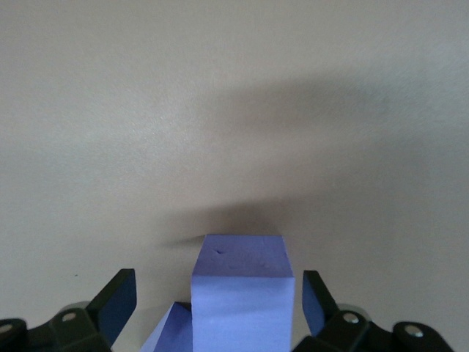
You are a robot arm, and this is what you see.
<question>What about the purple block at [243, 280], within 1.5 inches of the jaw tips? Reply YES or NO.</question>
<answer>YES.</answer>
